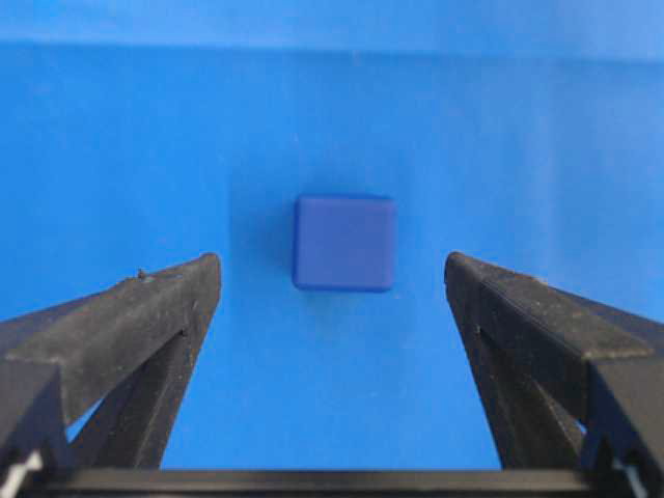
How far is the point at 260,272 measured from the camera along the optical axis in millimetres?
311

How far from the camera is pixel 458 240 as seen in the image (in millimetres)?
314

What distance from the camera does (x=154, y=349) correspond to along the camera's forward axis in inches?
4.91

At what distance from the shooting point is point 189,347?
0.15m

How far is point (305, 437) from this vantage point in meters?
0.31

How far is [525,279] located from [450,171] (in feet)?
0.60

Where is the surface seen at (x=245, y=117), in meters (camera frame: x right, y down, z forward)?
(-0.035, -0.059, 0.310)

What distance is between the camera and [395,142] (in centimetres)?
31.2

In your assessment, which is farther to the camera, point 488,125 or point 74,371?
point 488,125

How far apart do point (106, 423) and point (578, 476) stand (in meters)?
0.09

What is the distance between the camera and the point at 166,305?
0.426 ft

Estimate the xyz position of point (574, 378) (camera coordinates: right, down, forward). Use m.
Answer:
(0.035, 0.019, 0.092)

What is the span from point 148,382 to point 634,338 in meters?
0.09

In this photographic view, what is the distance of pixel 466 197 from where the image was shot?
31.4cm

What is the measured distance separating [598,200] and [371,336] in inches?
4.98

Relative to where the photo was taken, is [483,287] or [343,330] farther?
[343,330]

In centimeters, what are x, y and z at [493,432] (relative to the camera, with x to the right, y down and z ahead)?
(3.4, 3.7, 13.1)

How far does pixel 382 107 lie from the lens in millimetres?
311

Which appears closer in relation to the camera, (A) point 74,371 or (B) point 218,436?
(A) point 74,371

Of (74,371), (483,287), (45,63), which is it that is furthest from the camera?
(45,63)

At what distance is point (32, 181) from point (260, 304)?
0.12 meters

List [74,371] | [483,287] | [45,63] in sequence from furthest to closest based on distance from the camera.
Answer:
[45,63] → [483,287] → [74,371]

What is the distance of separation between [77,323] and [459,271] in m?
0.08
